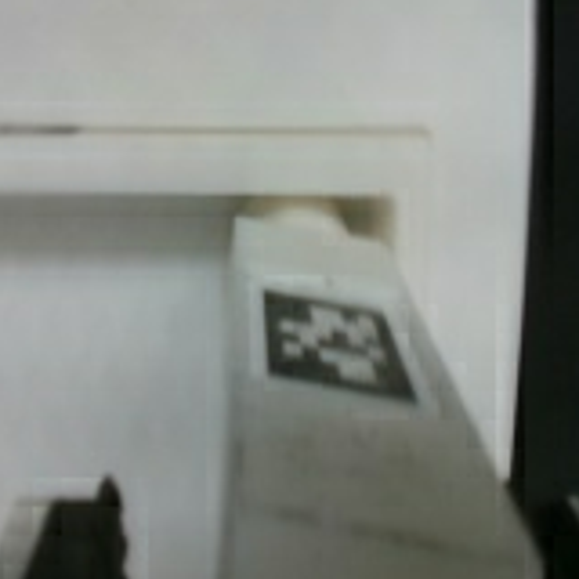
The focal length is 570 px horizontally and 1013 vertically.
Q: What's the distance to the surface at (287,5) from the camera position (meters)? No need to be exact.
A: Approximately 0.11 meters
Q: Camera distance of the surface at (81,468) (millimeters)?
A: Approximately 149 millimeters
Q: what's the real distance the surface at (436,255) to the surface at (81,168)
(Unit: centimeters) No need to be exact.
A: Approximately 7 centimeters
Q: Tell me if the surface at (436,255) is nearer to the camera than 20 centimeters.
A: Yep
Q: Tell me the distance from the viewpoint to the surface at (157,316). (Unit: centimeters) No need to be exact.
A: Approximately 14 centimeters
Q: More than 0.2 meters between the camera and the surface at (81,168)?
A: Nope
